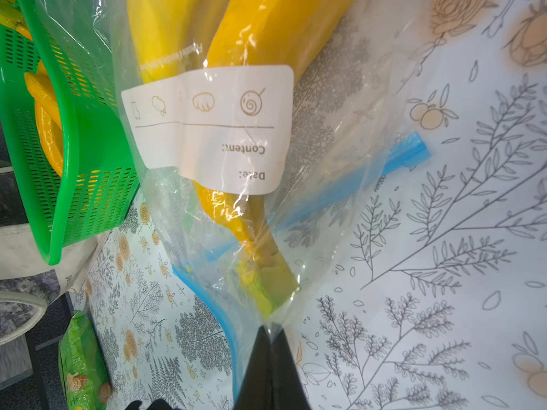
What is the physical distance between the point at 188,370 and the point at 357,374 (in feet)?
0.784

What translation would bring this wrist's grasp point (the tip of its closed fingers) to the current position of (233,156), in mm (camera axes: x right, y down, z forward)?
(-17, -73, 14)

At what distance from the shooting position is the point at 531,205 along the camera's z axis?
10.9 cm

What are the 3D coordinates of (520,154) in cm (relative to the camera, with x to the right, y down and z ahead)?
(11.4, -2.2, 11.0)

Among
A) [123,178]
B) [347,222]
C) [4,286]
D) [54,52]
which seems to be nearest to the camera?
[347,222]

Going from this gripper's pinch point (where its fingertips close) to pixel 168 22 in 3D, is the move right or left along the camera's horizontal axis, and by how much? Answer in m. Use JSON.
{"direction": "left", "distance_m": 0.050}

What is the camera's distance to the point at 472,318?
126mm

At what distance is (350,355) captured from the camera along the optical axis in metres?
0.168

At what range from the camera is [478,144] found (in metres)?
0.117

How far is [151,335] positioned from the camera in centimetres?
35.6

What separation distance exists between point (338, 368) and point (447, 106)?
0.578 feet

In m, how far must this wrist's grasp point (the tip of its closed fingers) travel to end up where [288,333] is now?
0.117

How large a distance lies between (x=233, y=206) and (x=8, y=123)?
52.8 cm

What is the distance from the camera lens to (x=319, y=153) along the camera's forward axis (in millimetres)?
165

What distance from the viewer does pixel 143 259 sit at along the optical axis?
1.141ft

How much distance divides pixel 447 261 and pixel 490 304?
0.026 m

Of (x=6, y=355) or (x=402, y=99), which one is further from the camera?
(x=6, y=355)

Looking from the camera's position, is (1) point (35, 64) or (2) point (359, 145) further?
(1) point (35, 64)

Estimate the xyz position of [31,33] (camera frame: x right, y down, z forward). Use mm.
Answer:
(-221, -146, 204)

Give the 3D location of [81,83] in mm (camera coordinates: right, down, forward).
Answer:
(-188, -111, 220)

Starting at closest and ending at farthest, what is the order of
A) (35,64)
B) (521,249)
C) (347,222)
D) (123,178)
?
(521,249) < (347,222) < (123,178) < (35,64)

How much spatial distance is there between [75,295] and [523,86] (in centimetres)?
88.2

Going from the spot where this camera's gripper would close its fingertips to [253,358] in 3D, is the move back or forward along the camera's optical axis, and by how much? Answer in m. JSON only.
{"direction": "back", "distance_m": 0.021}

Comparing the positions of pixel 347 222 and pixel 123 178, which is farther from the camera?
pixel 123 178

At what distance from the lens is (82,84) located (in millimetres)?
220

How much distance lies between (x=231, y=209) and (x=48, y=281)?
1.602 feet

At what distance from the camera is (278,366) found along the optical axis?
7.1 cm
